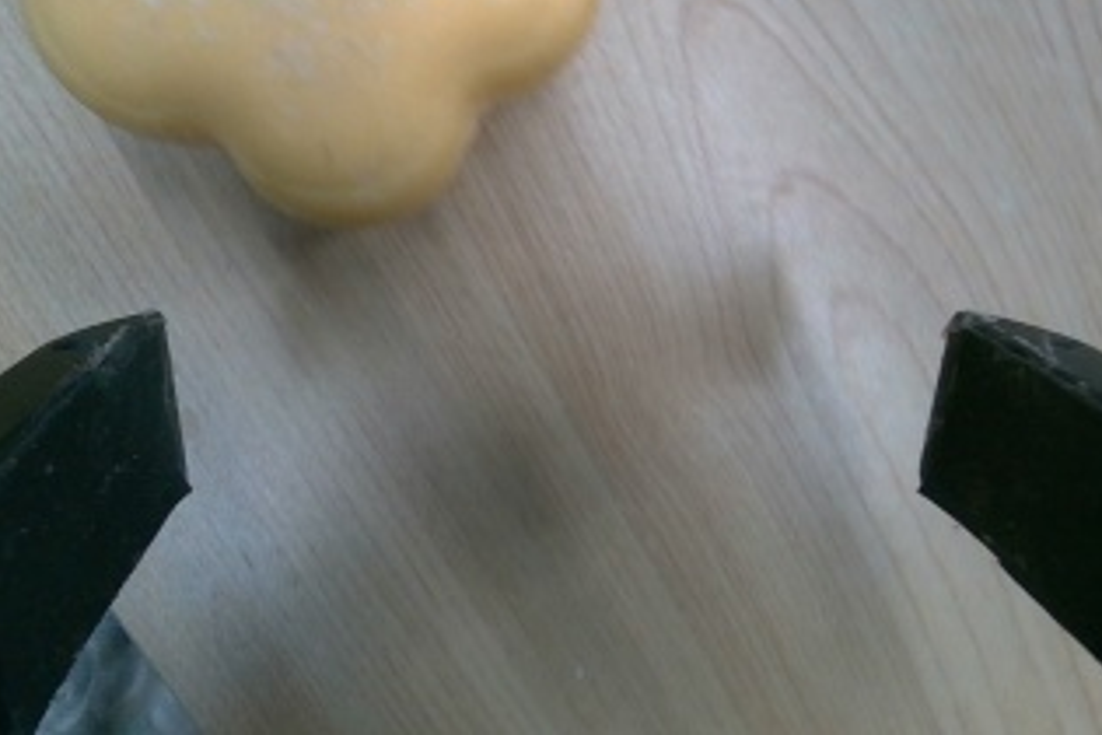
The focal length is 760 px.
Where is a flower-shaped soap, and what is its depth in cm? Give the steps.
Location: (306, 29)
Opposite edges: (47, 59), (564, 59)
Size in pixels = 564 - 47 = 517 px
True size: about 5.7 cm
Depth = focal length * true size / size in pixels = 760 * 5.7 / 517 = 8.4 cm
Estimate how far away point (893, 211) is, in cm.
11.9
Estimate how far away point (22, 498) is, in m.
0.061
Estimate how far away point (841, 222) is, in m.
0.119
